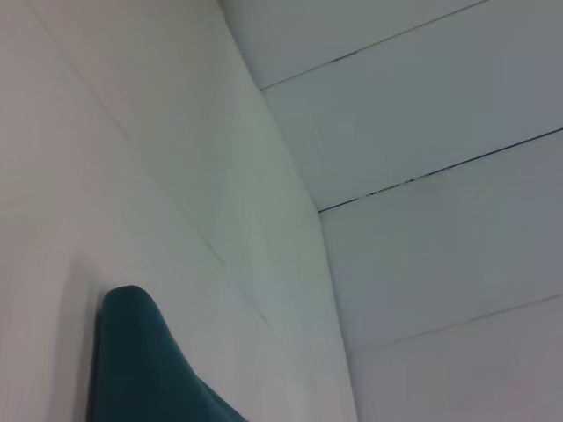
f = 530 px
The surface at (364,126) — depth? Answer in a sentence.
The depth of the surface at (364,126) is 1.156 m.

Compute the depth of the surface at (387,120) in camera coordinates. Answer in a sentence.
The surface at (387,120) is at a depth of 1.150 m.

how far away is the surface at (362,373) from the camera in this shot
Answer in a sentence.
In camera coordinates, the surface at (362,373) has a depth of 1.053 m.

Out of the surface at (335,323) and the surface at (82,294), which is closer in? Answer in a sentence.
Of the surface at (335,323) and the surface at (82,294), nearest the camera position is the surface at (82,294).

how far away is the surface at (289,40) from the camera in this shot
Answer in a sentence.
Seen from the camera, the surface at (289,40) lies at a depth of 0.998 m.

